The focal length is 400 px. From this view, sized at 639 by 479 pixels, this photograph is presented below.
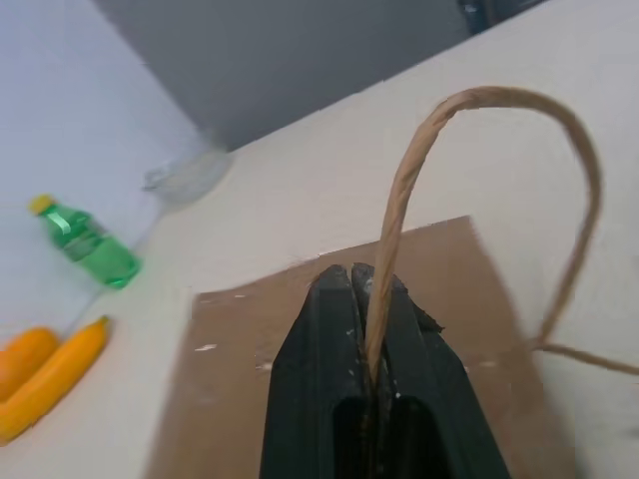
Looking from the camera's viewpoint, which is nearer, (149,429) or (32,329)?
(149,429)

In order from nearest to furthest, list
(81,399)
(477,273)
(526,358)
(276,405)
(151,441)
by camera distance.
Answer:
(276,405) < (526,358) < (477,273) < (151,441) < (81,399)

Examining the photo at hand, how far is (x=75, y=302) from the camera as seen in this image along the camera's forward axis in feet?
1.894

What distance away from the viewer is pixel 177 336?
38.2 centimetres

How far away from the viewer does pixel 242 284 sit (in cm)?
38.1

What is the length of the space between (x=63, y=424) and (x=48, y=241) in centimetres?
28.7

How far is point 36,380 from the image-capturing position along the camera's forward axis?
0.421 m

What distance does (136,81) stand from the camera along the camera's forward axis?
747 mm

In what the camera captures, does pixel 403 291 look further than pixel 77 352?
No

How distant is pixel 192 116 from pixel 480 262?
0.740m

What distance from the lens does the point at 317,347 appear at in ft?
0.209

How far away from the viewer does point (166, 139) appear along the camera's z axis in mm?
776

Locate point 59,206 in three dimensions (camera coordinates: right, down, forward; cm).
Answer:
(-34.6, -4.8, 52.1)

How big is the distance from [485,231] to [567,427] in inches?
5.01

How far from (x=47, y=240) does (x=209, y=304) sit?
0.335 metres

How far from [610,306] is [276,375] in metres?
0.179

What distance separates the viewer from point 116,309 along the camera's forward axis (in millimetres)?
526

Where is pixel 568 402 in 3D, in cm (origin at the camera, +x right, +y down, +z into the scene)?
(10.2, 6.6, 16.0)

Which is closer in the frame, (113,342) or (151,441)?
(151,441)

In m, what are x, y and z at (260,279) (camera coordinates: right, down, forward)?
(-0.055, 0.036, 0.366)

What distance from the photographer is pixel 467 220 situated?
0.268 m

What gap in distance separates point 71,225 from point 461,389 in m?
0.576

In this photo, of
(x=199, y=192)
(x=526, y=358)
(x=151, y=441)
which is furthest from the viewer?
(x=199, y=192)
